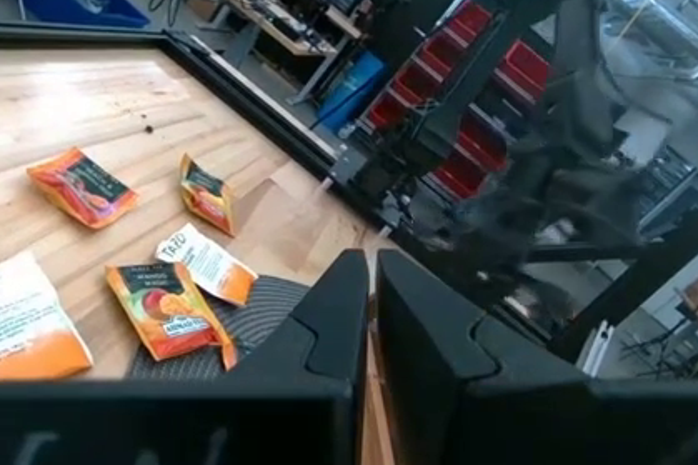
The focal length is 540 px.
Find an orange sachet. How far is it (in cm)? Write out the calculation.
Position in the image: (80, 187)
Endpoints: (47, 162), (118, 217)
Size in pixels = sqrt((118 - 47)**2 + (217 - 162)**2) = 90 px
True size ~ 6.6 cm
Depth = focal length * true size / size in pixels = 540 * 6.6 / 90 = 39.6 cm
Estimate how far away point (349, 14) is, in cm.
475.3
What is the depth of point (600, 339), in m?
0.74
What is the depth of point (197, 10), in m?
4.32
